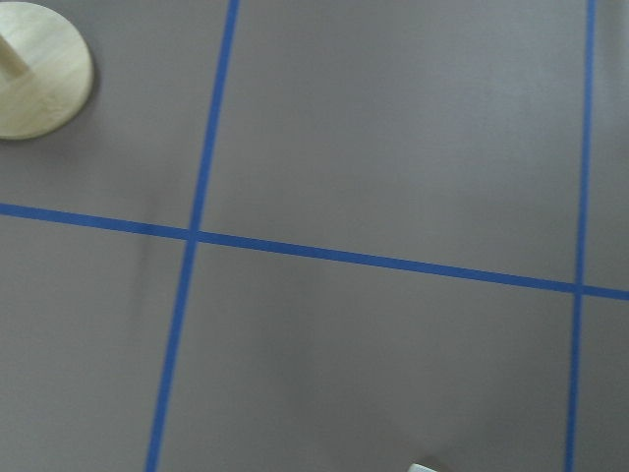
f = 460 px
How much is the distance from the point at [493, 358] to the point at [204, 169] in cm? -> approx. 33.9 cm
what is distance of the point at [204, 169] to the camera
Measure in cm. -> approx. 43.3 cm
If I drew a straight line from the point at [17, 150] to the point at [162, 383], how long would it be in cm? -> approx. 24.6 cm
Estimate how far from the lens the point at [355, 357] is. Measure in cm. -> approx. 43.5 cm
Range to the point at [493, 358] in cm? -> approx. 45.8 cm
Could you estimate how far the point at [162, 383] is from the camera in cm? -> approx. 40.4 cm
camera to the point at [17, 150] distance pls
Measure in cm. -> approx. 40.8 cm
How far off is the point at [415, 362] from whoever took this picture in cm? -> approx. 44.4 cm
